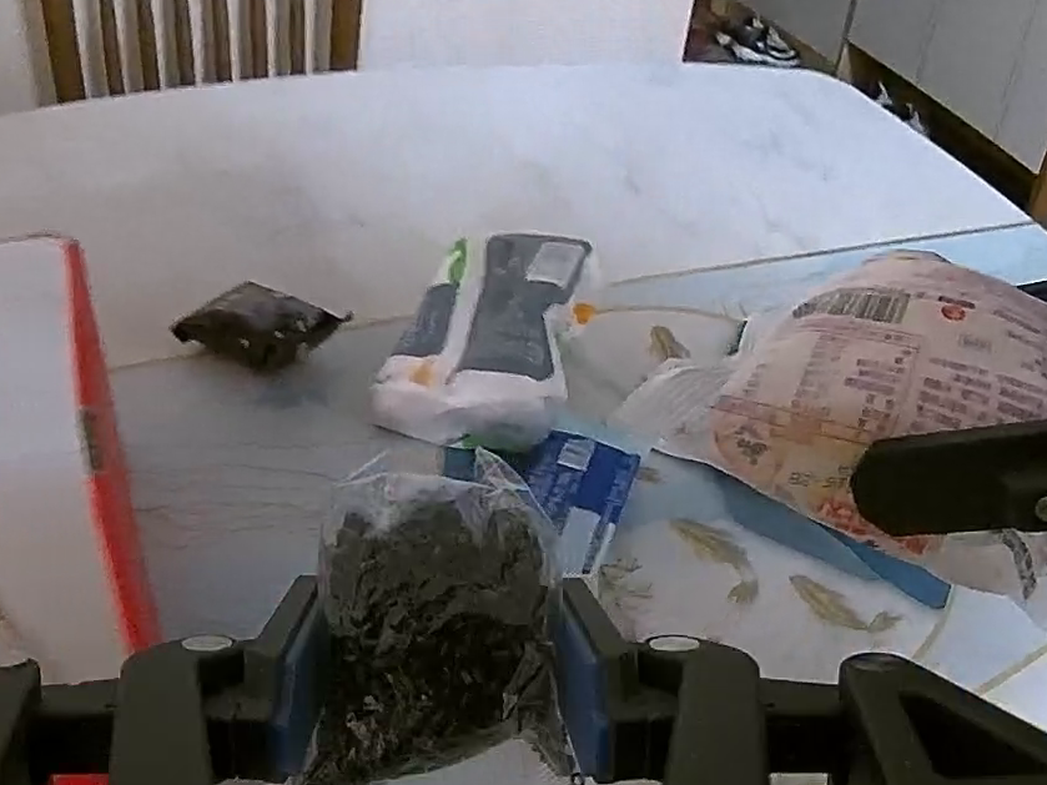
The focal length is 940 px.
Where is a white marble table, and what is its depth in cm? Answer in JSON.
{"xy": [325, 170], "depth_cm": 58.6}
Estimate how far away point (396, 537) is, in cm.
14.2
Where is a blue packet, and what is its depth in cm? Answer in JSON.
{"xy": [593, 476], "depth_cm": 38.7}
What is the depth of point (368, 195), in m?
0.569
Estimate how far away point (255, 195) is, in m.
0.559
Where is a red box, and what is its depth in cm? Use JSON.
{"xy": [100, 444], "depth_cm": 26.6}
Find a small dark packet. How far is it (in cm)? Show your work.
Position in the image: (256, 326)
Edge pixels: (241, 366), (274, 288)
Span in pixels = √((274 − 241)² + (366 − 288)²) = 85 px
True span ≈ 4.0 cm
Distance = focal length × true span / span in pixels = 940 × 4.0 / 85 = 44.2 cm
